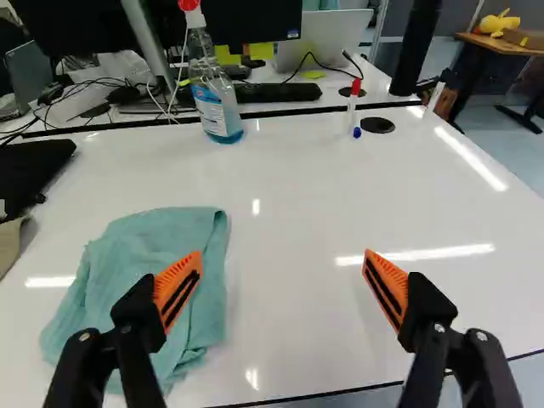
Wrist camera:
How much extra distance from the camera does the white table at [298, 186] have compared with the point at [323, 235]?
7.4 cm
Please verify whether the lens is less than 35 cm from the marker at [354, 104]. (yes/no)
no
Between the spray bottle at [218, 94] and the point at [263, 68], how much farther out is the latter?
44.5 cm
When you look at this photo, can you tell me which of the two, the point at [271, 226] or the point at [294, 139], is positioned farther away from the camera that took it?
the point at [294, 139]
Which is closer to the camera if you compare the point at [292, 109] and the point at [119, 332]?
the point at [119, 332]
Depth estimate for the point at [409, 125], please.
52.7 cm
